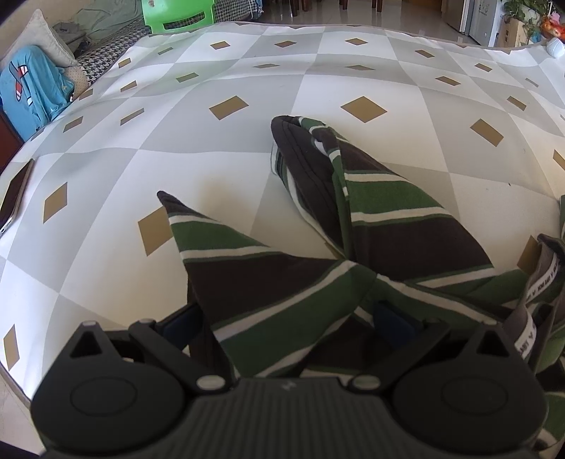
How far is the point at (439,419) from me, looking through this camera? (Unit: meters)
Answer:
0.042 m.
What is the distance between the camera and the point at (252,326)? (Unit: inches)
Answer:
4.8 in.
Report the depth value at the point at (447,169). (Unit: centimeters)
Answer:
21.8 cm.
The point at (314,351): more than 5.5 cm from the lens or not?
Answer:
Yes.
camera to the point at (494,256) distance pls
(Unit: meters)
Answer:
0.167 m.
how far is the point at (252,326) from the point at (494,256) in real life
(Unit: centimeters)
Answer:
19.4 cm.
